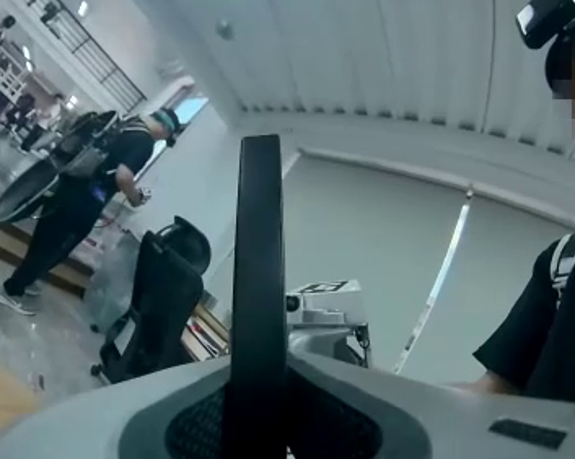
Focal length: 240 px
Let me know the depth of the spot at pixel (359, 391). I need it in inches.
2.7
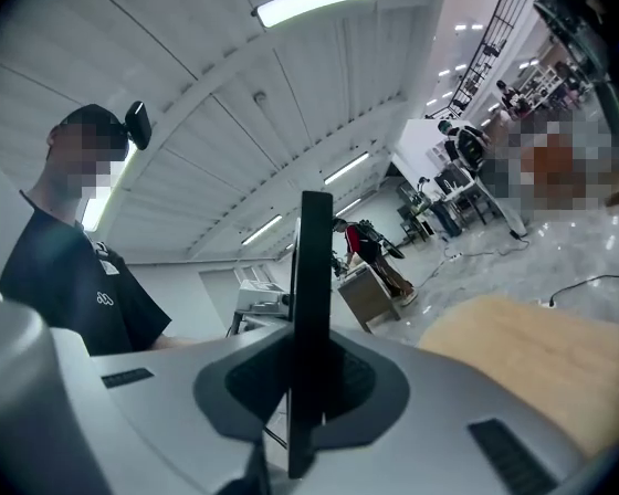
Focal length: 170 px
Let me know the depth of the spot at pixel (296, 125). I need it in inches.
65.6
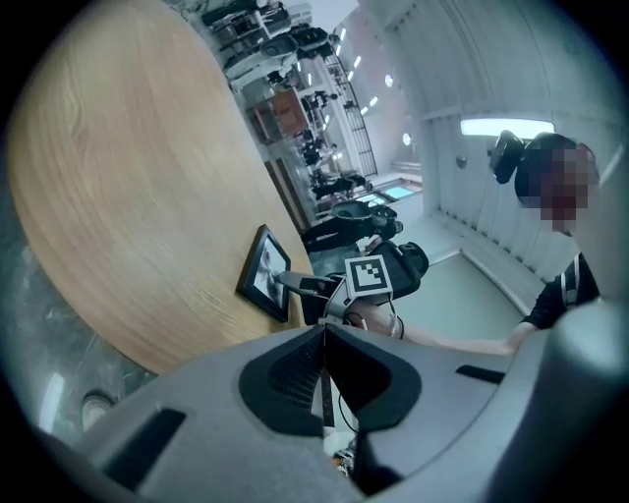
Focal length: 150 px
Let me know the depth of the spot at pixel (240, 292). I need it in inches.
7.6
